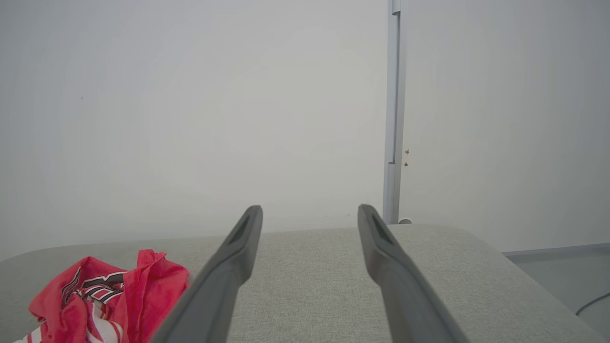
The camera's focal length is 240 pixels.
What's nearer the camera in this picture, pixel (236, 175) or the garment located at (105, 300)? Tell me briefly.
Answer:
Should be the garment located at (105, 300).
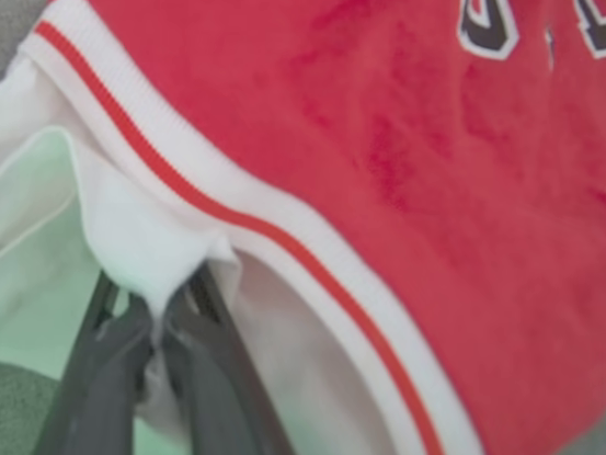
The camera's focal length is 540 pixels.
What's nearer the camera in this picture, pixel (488, 117) or pixel (220, 434)? Tell me briefly.
Answer:
Should be pixel (220, 434).
